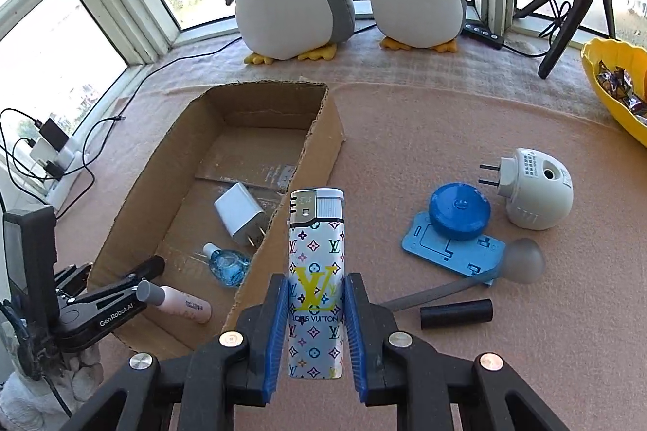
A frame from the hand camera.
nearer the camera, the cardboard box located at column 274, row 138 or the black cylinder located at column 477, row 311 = The black cylinder.
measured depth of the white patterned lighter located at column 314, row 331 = 4.3in.
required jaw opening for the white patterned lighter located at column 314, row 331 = 0.8in.
